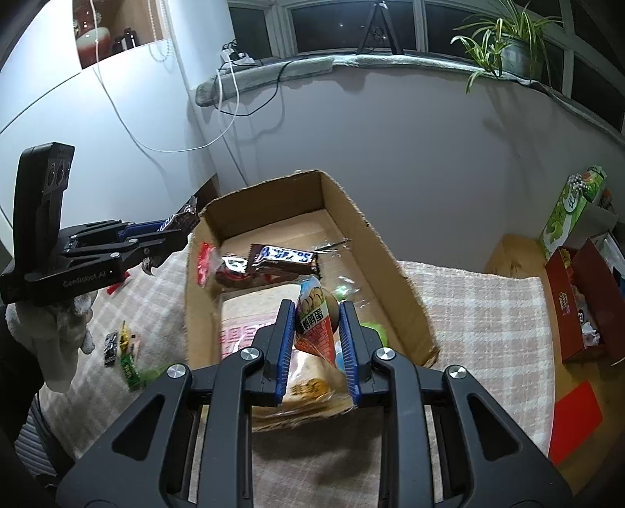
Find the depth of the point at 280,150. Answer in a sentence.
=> The camera is 0.63 metres from the point at 280,150.
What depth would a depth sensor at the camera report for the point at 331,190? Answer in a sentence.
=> It's 0.29 metres away.
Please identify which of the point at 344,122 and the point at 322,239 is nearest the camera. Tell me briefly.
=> Closer: the point at 322,239
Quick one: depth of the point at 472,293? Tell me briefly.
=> About 0.21 metres from the camera.
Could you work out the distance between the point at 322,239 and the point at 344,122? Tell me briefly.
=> Approximately 0.37 metres.
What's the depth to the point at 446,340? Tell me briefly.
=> Roughly 0.19 metres.
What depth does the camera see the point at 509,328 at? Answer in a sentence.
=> The camera is 0.17 metres from the point at 509,328.
